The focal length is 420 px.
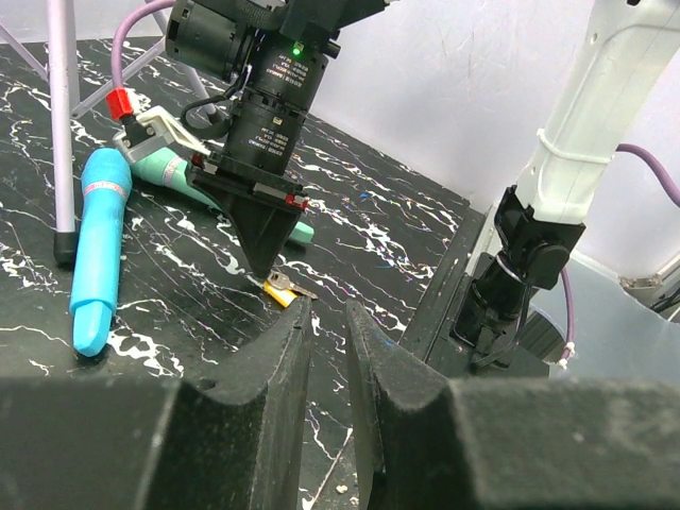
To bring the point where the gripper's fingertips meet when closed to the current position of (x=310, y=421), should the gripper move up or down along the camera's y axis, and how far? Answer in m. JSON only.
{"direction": "down", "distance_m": 0.109}

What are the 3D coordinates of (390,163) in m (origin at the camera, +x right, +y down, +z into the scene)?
(0.103, -0.169, 0.738)

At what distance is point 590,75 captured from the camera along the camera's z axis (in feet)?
1.08

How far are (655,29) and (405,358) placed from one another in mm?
353

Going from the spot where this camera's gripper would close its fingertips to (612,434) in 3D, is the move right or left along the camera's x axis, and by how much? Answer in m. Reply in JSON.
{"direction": "right", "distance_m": 0.023}

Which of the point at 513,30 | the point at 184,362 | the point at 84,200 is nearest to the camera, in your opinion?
the point at 184,362

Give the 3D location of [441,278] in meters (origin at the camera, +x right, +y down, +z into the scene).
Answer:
(0.139, 0.026, 0.530)

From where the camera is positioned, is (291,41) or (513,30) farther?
(513,30)

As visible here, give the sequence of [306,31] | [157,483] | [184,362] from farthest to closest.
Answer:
1. [184,362]
2. [306,31]
3. [157,483]

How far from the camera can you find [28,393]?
0.03 metres

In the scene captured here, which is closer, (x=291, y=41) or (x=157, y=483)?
(x=157, y=483)

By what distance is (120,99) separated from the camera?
299mm

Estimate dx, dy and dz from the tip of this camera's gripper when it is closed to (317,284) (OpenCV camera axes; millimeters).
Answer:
(-14, 9, 295)

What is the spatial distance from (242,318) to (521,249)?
289 millimetres

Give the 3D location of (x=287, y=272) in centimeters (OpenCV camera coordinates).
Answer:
(-4.7, 1.5, 44.2)

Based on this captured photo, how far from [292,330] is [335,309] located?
31.9 cm

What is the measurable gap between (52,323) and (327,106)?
62.5 cm

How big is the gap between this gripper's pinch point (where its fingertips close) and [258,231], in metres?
0.23

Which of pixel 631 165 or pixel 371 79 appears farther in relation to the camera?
pixel 371 79

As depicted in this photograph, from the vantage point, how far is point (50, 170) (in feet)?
1.44

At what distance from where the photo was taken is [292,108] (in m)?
0.31

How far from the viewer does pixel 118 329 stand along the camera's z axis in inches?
12.92

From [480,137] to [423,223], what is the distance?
209mm

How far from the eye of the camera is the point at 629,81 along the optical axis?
1.059 ft

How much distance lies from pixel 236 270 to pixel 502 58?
0.53m

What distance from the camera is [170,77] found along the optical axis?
70.7 centimetres

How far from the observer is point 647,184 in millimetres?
630
